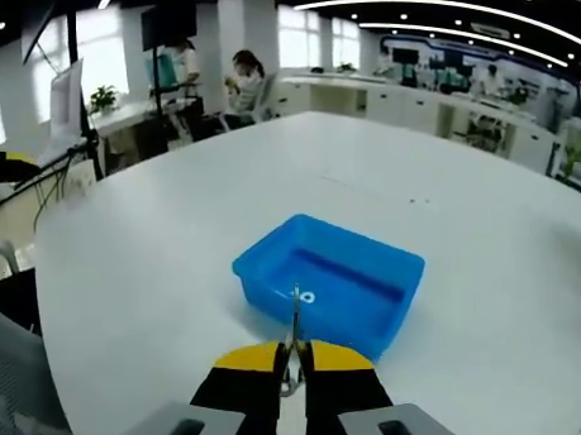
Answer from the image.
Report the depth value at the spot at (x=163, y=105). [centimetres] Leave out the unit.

180.9

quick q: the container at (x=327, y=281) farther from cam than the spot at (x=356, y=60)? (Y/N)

N

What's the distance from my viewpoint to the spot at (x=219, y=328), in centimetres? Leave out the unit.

24.7

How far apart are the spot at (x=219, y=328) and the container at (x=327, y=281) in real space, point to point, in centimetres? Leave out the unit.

12.9

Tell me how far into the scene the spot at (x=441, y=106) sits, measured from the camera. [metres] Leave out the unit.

2.069

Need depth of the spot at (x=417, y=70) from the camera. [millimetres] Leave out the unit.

4339

